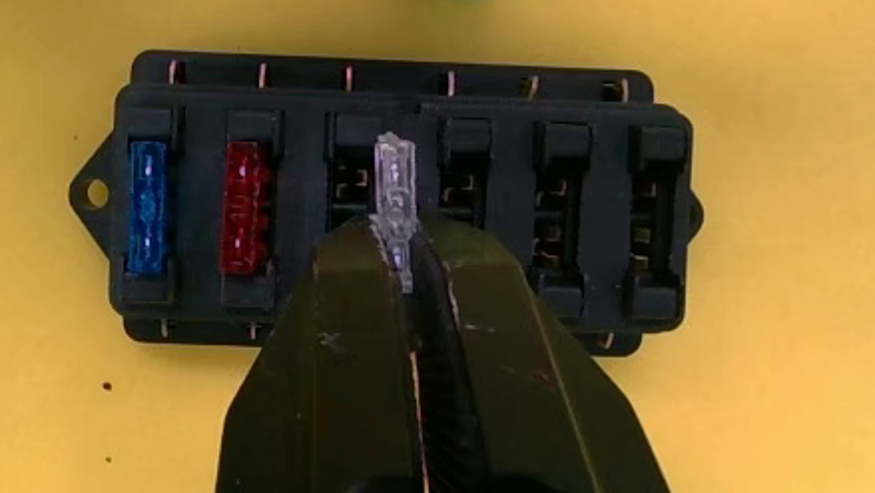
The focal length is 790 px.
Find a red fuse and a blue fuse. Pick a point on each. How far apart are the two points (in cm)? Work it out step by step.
Red fuse: pixel (242, 208), depth ≈ 11.6 cm
Blue fuse: pixel (146, 208), depth ≈ 11.5 cm
Difference in the image plane ≈ 1.4 cm
Depth difference = 11.6 - 11.5 = 0.1 cm
Total distance = √(difference in the image plane² + depth difference²) = √(1.4² + 0.1²) = 1.4 cm
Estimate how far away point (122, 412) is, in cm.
14.4
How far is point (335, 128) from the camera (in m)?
0.118
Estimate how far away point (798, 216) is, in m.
0.152
